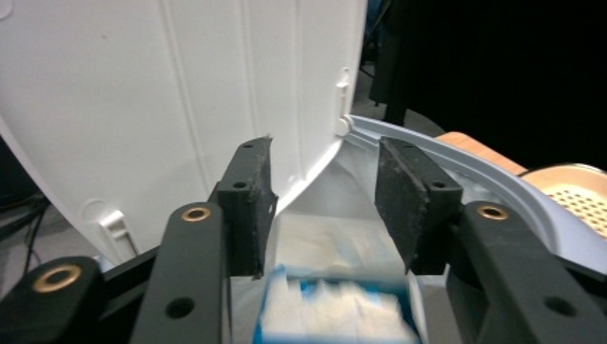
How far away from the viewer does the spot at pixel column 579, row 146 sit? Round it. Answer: About 40 in
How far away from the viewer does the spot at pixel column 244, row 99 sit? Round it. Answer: About 5 in
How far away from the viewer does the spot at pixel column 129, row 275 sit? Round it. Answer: About 3 in
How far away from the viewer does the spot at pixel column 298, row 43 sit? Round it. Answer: About 6 in
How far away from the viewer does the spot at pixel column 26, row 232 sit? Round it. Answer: About 49 in
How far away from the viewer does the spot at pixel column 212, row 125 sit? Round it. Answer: About 5 in
